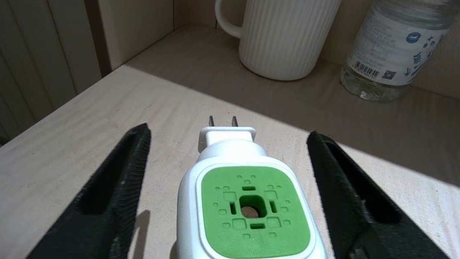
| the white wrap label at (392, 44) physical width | 65 mm |
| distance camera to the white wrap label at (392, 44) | 243 mm |
